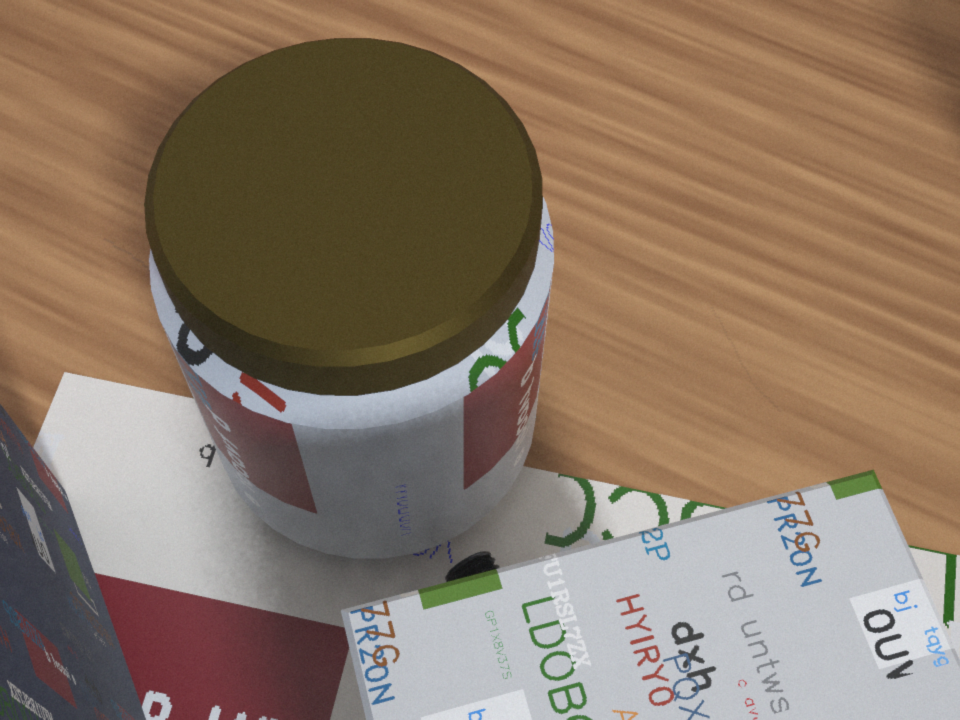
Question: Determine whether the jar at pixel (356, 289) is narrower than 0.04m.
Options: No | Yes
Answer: No

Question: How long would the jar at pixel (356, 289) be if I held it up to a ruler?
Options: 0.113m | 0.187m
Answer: 0.113m

